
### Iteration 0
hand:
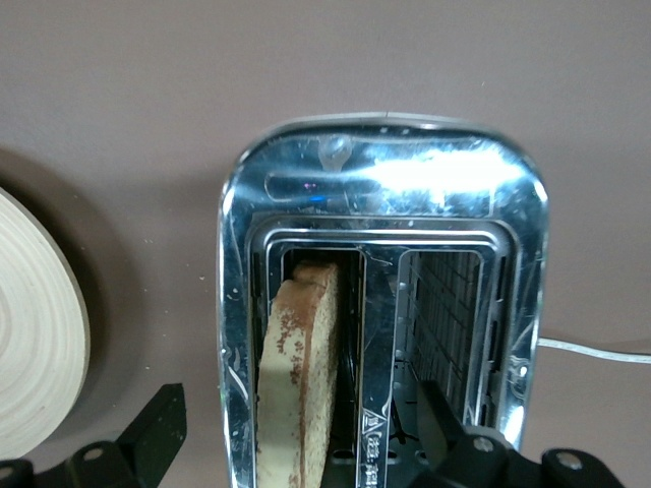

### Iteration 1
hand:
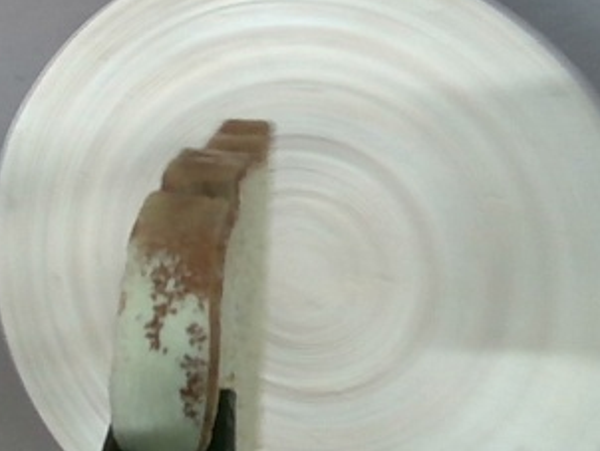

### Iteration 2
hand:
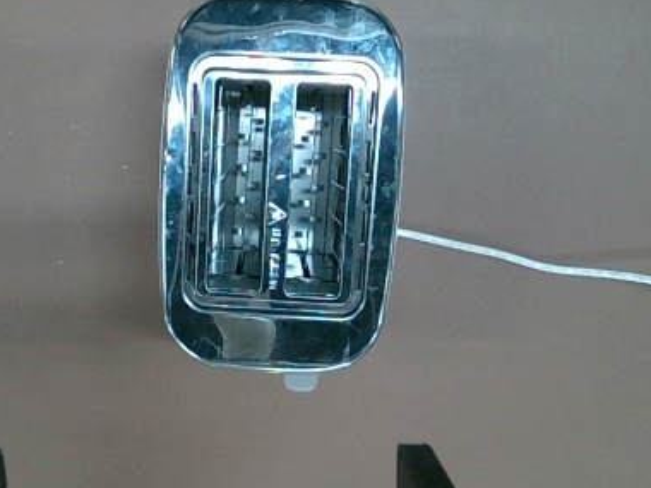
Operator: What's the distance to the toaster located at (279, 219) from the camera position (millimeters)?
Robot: 433
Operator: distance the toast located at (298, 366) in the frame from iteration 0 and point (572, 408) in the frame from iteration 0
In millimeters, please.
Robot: 374
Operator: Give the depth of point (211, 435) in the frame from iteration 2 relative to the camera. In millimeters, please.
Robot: 641
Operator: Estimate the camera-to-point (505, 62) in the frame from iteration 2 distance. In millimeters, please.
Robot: 602
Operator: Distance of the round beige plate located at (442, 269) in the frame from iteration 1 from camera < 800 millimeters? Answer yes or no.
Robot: Yes
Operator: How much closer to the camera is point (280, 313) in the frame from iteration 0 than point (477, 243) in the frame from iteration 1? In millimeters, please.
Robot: 191
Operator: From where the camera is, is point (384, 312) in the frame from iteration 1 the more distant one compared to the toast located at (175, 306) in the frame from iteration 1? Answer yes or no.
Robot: Yes
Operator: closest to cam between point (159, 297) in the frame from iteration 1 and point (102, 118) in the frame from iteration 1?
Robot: point (159, 297) in the frame from iteration 1
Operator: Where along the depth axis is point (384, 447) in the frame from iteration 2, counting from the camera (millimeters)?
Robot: 655
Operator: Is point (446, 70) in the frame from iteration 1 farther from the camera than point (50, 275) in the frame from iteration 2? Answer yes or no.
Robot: No
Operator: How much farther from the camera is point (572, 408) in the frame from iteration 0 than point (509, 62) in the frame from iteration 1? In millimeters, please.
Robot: 81
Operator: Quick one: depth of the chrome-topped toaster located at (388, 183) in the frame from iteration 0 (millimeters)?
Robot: 165
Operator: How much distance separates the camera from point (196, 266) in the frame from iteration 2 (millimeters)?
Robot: 439
